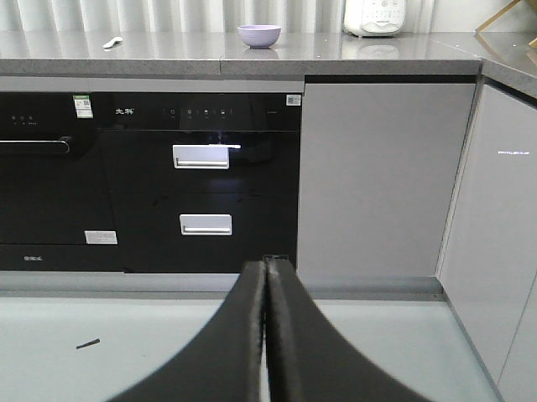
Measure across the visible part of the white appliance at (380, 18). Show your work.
True size: about 20.8 cm
Opposite edges: (344, 18), (404, 18)
Size in pixels = 404 - 344 = 60 px
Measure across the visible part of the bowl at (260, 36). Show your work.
True size: about 11.3 cm
Opposite edges: (240, 36), (278, 36)
Size in pixels = 278 - 240 = 38 px
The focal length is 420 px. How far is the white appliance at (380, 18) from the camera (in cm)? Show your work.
Distance = focal length * true size / size in pixels = 420 * 20.8 / 60 = 145.6 cm
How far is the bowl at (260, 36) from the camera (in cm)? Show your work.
Distance = focal length * true size / size in pixels = 420 * 11.3 / 38 = 124.9 cm
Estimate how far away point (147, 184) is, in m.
1.284
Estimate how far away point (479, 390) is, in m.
1.139
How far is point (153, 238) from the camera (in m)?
1.375
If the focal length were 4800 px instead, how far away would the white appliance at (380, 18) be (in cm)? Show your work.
Distance = focal length * true size / size in pixels = 4800 * 20.8 / 60 = 1664.0 cm
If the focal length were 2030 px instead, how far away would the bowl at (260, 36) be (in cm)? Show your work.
Distance = focal length * true size / size in pixels = 2030 * 11.3 / 38 = 603.7 cm
